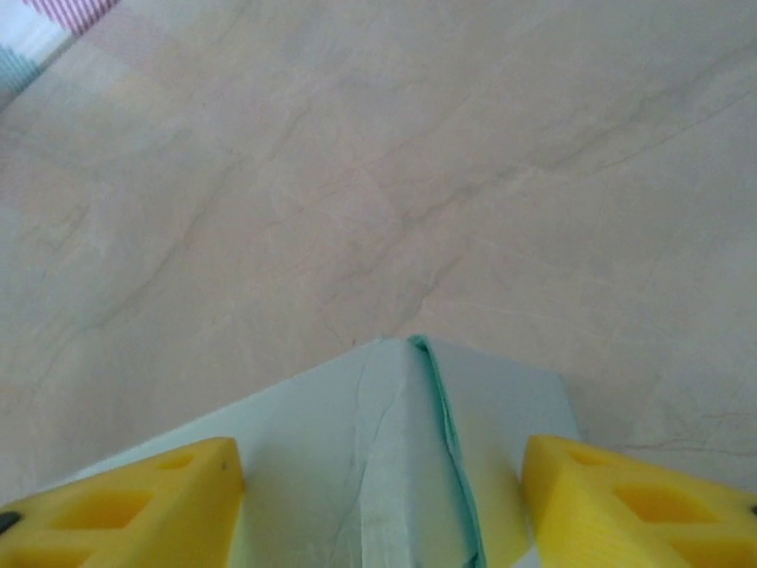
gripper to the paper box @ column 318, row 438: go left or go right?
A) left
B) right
A)
